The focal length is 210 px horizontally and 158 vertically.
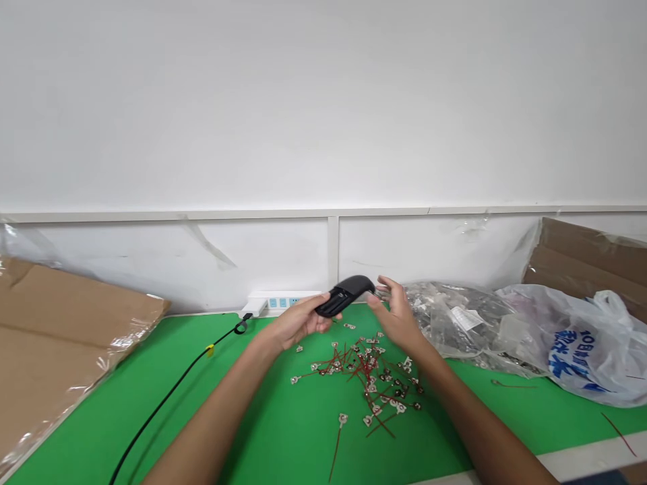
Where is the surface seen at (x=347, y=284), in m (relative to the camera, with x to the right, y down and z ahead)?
(0.049, 0.107, 0.409)

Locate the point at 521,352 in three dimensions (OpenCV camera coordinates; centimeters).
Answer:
(39.2, 28.9, 37.9)

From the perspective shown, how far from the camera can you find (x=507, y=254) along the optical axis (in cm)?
58.6

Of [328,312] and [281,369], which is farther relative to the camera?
[281,369]

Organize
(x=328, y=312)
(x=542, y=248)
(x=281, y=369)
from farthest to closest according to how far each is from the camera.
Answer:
(x=542, y=248) → (x=281, y=369) → (x=328, y=312)

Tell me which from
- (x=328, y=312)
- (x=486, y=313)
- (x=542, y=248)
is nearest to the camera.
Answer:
(x=328, y=312)

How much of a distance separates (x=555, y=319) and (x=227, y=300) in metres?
0.789

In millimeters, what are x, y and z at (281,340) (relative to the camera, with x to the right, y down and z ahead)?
(-62, 199, 342)

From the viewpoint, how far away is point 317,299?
37.9 centimetres

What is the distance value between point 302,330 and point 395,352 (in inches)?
8.15

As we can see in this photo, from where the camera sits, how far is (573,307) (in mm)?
366

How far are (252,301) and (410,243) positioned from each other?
0.443 meters

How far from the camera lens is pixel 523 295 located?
1.661ft

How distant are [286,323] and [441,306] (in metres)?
0.345

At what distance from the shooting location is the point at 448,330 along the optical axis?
41.4cm

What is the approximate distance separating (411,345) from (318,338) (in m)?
0.215

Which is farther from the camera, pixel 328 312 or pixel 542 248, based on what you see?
pixel 542 248

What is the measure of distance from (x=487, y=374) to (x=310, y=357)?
12.89 inches

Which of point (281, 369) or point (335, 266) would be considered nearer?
point (281, 369)

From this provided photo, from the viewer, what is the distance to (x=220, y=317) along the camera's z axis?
1.808 feet

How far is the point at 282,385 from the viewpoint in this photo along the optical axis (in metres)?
0.376

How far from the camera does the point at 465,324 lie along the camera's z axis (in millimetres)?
417

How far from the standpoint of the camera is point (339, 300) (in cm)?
40.0
